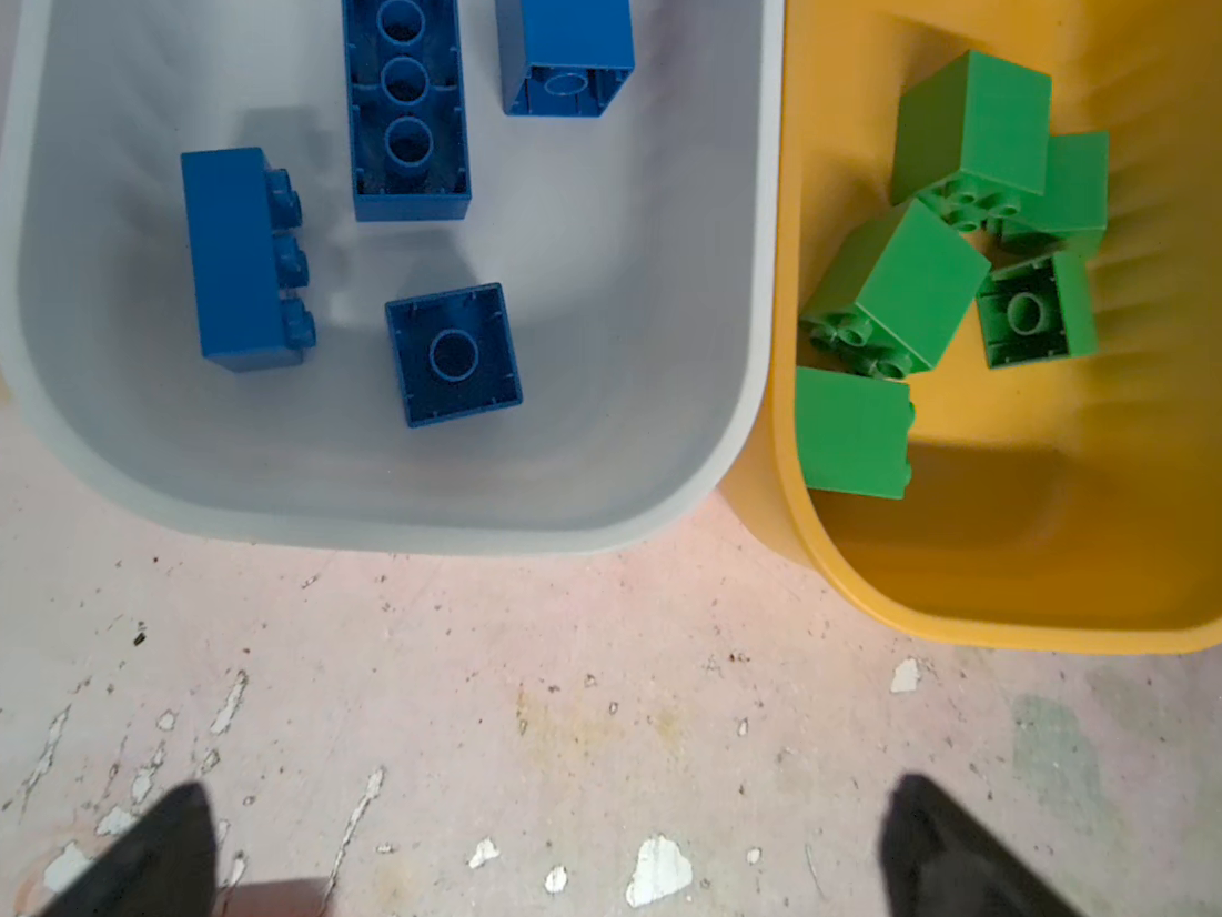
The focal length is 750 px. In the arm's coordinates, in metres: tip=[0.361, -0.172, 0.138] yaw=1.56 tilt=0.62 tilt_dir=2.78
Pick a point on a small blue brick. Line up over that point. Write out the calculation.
Small blue brick: pixel (243, 204)
Going straight down, the gripper lands at: (436, 610)
Offset right in the image ≈ -0.052 m
Offset up in the image ≈ 0.097 m
Image right, in the arm's axes = (cos(yaw), sin(yaw)) = (cos(1.56), sin(1.56)) = (0.011, 1.000)
Image up, in the arm's axes = (-sin(yaw), cos(yaw)) = (-1.000, 0.011)
Move = offset right × image right + offset up × image up = -0.052 × (0.011, 1.000) + 0.097 × (-1.000, 0.011) = (-0.098, -0.051) m
Target = tip + move = (0.361, -0.172) + (-0.098, -0.051) = (0.263, -0.223) m
Length of the move = √((-0.098)² + (-0.051)²) = 0.110 m
Lined up to begin with (within 0.02 m)? 0.110 ≥ 0.02, so no
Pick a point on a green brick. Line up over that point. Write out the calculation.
Green brick: pixel (850, 413)
Going straight down, the gripper lands at: (436, 610)
Offset right in the image ≈ 0.111 m
Offset up in the image ≈ 0.051 m
Image right, in the arm's axes = (cos(yaw), sin(yaw)) = (cos(1.56), sin(1.56)) = (0.011, 1.000)
Image up, in the arm's axes = (-sin(yaw), cos(yaw)) = (-1.000, 0.011)
Move = offset right × image right + offset up × image up = 0.111 × (0.011, 1.000) + 0.051 × (-1.000, 0.011) = (-0.050, 0.112) m
Target = tip + move = (0.361, -0.172) + (-0.050, 0.112) = (0.311, -0.060) m
Length of the move = √((-0.050)² + 0.112²) = 0.123 m
Lined up to begin with (within 0.02 m)? 0.123 ≥ 0.02, so no
